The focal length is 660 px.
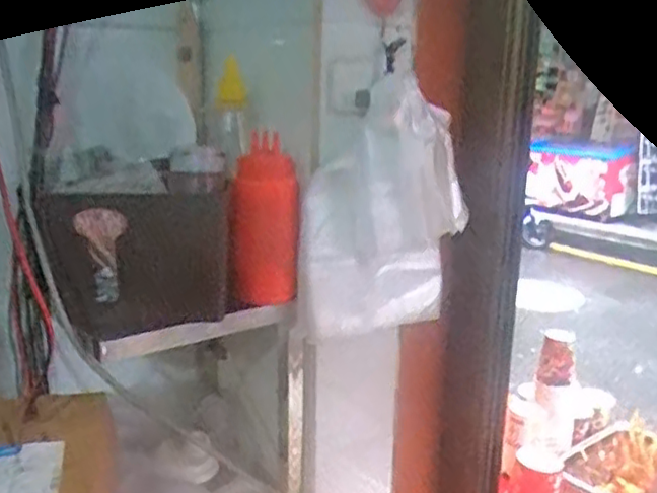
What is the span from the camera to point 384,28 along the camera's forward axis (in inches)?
28.19

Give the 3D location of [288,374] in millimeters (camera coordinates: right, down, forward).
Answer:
(-45, 145, 746)

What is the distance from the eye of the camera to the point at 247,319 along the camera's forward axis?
710mm

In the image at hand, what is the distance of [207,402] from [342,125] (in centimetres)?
41.7

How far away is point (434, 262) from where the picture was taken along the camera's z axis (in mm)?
794

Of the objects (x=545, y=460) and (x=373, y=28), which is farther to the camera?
(x=545, y=460)

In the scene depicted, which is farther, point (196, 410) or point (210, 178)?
point (196, 410)

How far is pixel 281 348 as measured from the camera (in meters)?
0.77

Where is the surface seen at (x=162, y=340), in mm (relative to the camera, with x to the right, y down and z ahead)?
(-159, 90, 635)

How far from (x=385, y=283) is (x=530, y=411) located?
75.9 centimetres

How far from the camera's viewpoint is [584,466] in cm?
131.8

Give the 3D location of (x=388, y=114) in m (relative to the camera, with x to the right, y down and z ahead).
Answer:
(0.061, -0.134, 0.670)

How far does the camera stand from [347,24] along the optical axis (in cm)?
68.7

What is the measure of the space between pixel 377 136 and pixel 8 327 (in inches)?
18.89

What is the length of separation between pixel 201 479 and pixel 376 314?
27.4 centimetres

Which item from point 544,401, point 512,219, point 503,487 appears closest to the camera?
point 512,219

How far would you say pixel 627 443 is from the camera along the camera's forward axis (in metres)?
1.35

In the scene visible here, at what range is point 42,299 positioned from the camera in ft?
2.47

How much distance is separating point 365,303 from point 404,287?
0.07 meters

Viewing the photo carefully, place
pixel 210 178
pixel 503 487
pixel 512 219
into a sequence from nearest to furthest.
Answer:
pixel 210 178
pixel 512 219
pixel 503 487

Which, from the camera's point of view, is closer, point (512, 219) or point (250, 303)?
point (250, 303)

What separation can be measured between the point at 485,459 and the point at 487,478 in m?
0.03

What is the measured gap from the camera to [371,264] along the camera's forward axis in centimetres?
72.8
